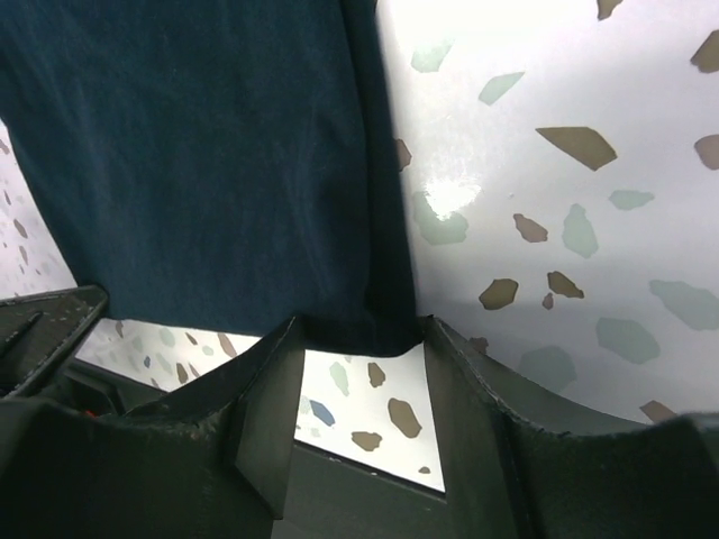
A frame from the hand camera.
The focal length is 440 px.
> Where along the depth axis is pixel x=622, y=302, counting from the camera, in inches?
About 4.4 inches
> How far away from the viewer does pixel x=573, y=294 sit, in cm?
About 11.8 centimetres
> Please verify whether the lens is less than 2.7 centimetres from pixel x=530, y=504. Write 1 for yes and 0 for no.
0
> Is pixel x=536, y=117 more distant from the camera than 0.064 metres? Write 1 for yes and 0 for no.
1
